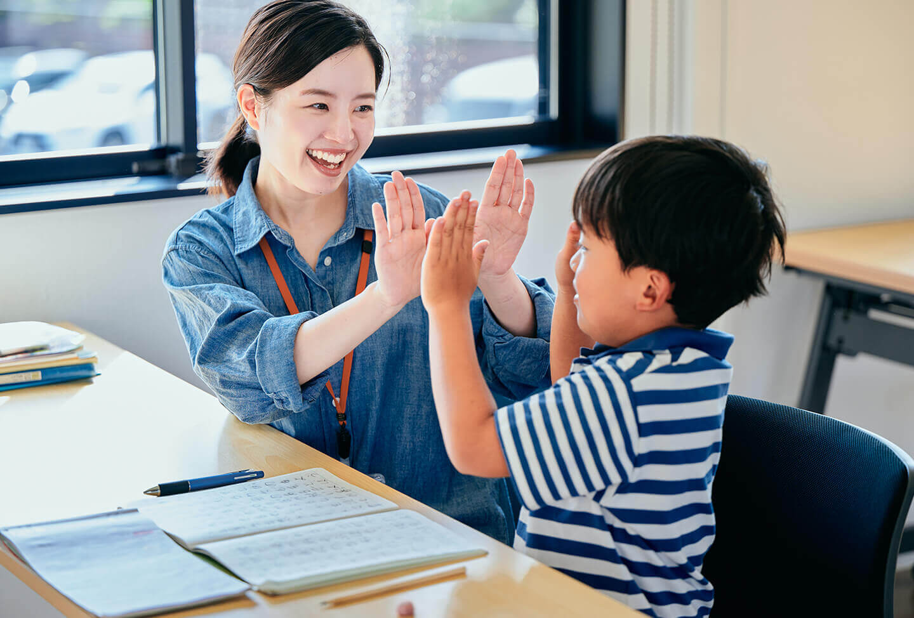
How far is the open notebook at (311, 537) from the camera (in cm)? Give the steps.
Edges: (138, 504), (484, 553)
True size across the line of sight ≈ 38.6 cm
Apparent size = √((484 − 138)² + (553 − 504)²) = 349 px
Focal length ≈ 2220 px
Depth = focal length × true size ÷ apparent size = 2220 × 38.6 ÷ 349 = 245.5 cm
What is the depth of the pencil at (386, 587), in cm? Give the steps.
Edges: (322, 605), (465, 571)
True size across the line of sight ≈ 15.5 cm
Apparent size = √((465 − 322)² + (605 − 571)²) = 147 px
Depth = focal length × true size ÷ apparent size = 2220 × 15.5 ÷ 147 = 234.1 cm
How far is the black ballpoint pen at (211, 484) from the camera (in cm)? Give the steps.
Edges: (144, 493), (263, 473)
True size across the line of sight ≈ 14.3 cm
Apparent size = √((263 − 144)² + (493 − 473)²) = 121 px
Depth = focal length × true size ÷ apparent size = 2220 × 14.3 ÷ 121 = 262.4 cm
